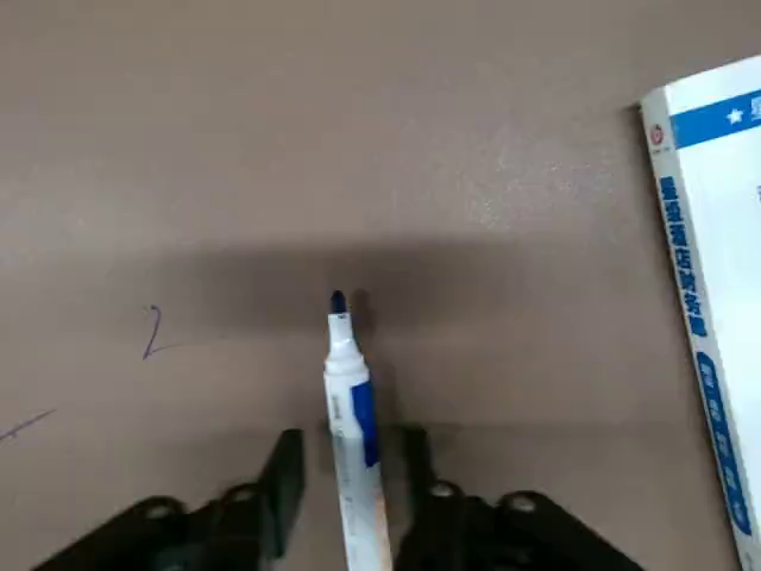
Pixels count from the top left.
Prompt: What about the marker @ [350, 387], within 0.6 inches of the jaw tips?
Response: no

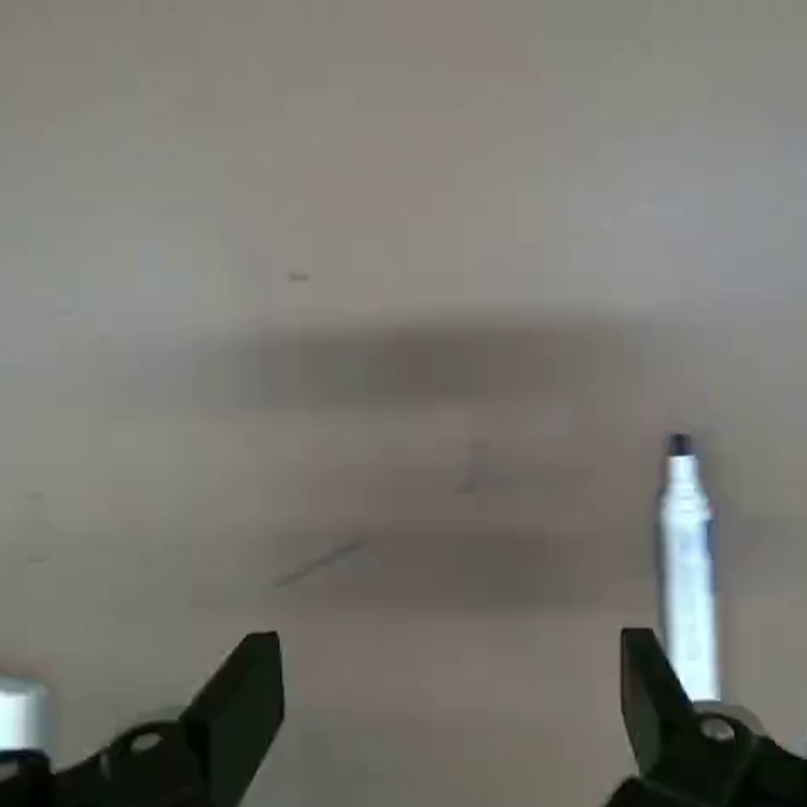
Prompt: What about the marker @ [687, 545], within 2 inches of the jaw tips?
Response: no

